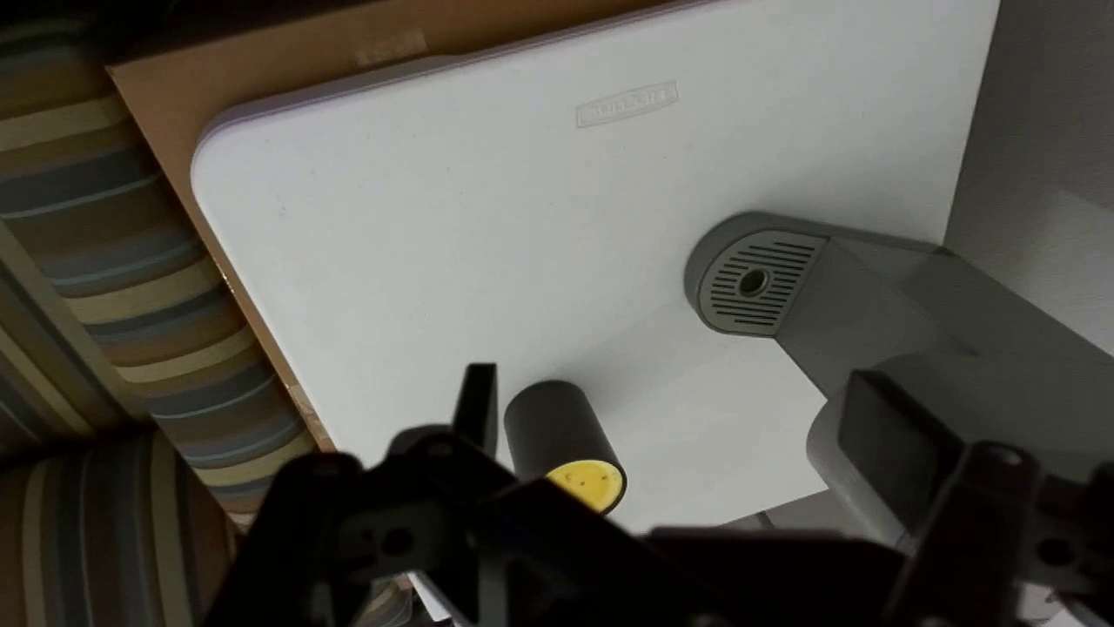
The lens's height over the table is forty-four centimetres.
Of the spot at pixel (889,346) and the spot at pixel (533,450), the spot at pixel (889,346) is higher.
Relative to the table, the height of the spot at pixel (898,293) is twelve centimetres.
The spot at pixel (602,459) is ten centimetres above the table.
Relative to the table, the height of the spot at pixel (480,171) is zero centimetres.
